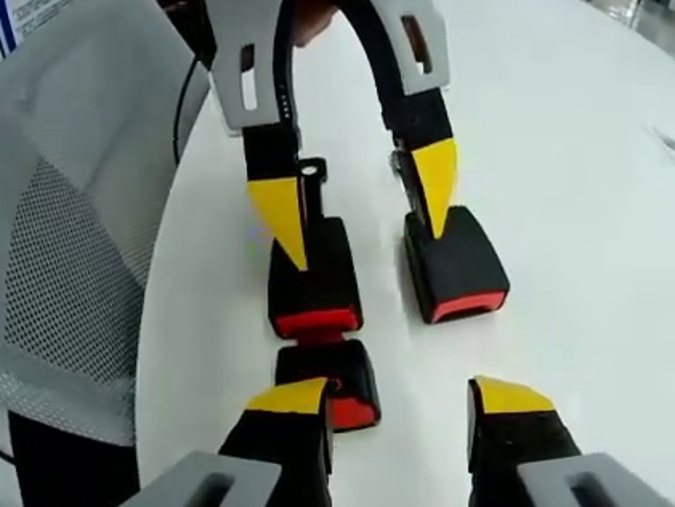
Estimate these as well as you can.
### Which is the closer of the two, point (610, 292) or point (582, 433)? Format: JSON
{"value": "point (582, 433)"}

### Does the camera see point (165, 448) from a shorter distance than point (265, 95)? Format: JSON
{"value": false}

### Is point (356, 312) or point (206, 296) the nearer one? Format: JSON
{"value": "point (356, 312)"}

